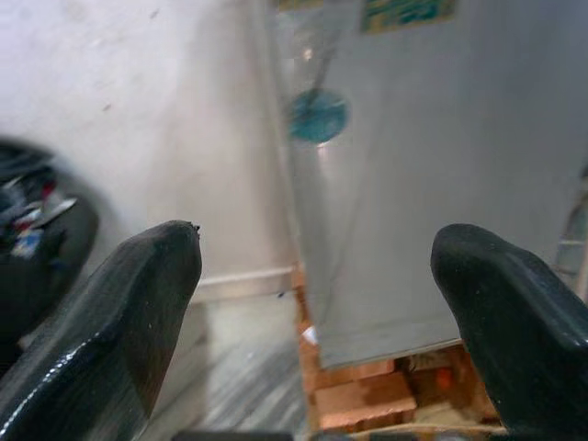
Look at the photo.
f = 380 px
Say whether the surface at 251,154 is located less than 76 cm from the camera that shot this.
no

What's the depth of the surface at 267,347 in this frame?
approximately 104.8 cm

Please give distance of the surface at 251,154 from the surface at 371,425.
approximately 69.7 cm

